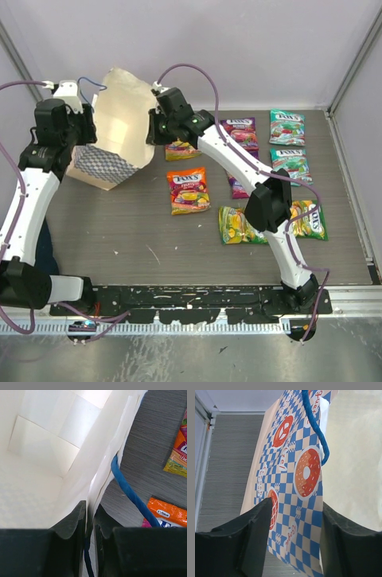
estimated 3D distance, the surface at (x=248, y=422) to the surface at (x=340, y=551)	53 cm.
range offset the surface at (x=195, y=522) behind the surface at (x=241, y=535)	37 cm.
the surface at (x=217, y=530) z distance from camera	7 cm.
foreground pick, the surface at (x=340, y=551) vs the surface at (x=248, y=422)	The surface at (x=340, y=551).
the surface at (x=316, y=550) z-depth	12 cm.
the surface at (x=216, y=510) depth (from camera)	44 cm.
